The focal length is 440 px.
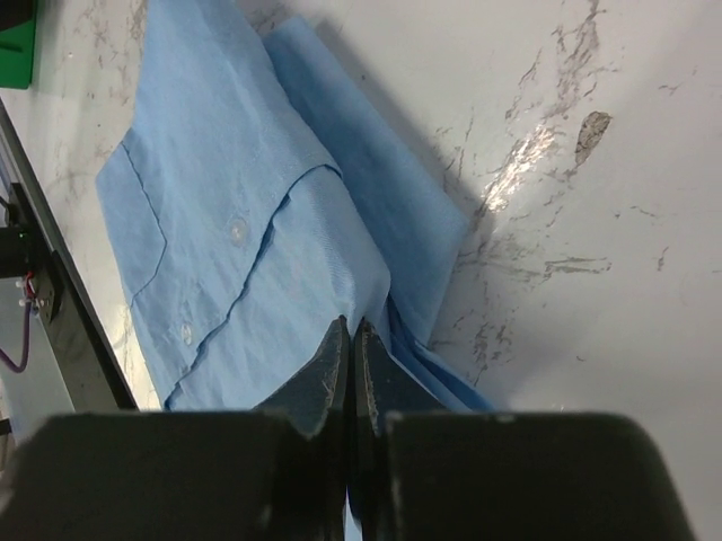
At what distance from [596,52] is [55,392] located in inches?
26.32

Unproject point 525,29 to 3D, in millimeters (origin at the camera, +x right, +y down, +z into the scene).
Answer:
(52, -76, 137)

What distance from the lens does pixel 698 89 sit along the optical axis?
4.38 inches

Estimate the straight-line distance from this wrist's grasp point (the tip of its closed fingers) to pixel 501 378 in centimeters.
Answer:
5.6

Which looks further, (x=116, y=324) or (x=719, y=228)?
(x=116, y=324)

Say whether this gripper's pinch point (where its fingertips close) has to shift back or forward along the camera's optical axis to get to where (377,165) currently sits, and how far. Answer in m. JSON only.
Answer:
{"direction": "forward", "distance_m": 0.022}

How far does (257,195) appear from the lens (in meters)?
0.190

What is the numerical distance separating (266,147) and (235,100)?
3.2cm

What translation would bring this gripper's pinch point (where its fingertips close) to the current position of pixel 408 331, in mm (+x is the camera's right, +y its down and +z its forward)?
(20, 1, 13)

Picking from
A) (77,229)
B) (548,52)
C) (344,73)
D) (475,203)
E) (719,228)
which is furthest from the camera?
(77,229)

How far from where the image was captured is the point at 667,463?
0.411 ft

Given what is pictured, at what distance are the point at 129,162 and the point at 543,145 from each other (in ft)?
0.837

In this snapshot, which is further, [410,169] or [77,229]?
[77,229]

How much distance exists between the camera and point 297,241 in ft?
0.578

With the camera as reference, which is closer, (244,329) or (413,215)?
(413,215)

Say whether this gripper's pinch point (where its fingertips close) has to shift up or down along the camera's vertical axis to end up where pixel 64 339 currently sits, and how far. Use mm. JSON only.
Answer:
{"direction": "down", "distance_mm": 58}

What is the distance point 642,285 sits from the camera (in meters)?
0.124

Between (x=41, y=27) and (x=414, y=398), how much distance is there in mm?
566

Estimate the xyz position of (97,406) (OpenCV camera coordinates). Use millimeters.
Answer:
(-273, 141, 457)

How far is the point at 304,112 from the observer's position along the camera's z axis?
19.3cm

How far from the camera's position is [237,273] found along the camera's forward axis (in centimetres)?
21.5

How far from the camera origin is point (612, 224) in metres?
0.128

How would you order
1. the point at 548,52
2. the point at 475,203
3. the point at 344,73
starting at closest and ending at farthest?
the point at 548,52 → the point at 475,203 → the point at 344,73

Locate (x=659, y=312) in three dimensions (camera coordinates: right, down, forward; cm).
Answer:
(8.4, 1.2, 12.3)

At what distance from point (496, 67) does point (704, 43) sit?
0.180 feet

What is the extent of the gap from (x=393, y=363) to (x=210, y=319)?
164 mm

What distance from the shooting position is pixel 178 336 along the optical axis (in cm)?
26.9
